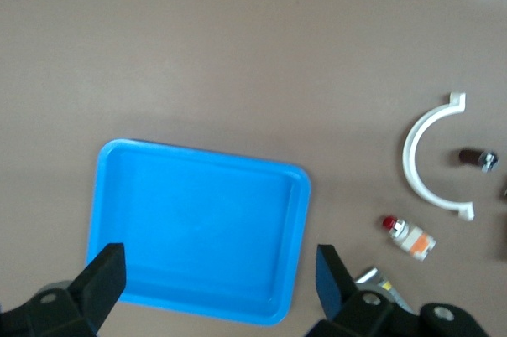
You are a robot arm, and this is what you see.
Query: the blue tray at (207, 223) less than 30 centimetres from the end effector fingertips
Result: No.
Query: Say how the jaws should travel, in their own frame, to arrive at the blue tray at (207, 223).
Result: 4.5 centimetres left / 10.8 centimetres down / 36.1 centimetres forward.
